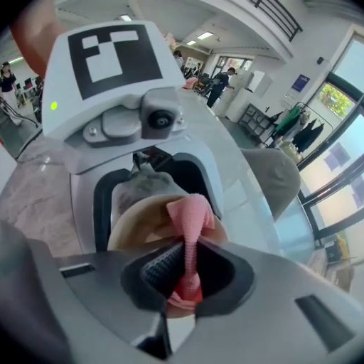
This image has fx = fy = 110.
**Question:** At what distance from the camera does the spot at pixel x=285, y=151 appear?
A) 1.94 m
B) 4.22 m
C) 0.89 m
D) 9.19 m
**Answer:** A

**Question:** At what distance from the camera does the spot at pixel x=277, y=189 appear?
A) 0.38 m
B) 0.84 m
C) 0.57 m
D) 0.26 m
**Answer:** A

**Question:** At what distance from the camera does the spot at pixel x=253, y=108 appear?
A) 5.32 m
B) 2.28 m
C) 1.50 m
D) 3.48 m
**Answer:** B

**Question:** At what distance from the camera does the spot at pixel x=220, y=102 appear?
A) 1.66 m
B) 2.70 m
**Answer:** B

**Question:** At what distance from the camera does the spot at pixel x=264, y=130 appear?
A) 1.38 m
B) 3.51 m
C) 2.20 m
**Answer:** C

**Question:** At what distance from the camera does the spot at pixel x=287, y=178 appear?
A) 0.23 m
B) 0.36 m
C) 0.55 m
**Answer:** B

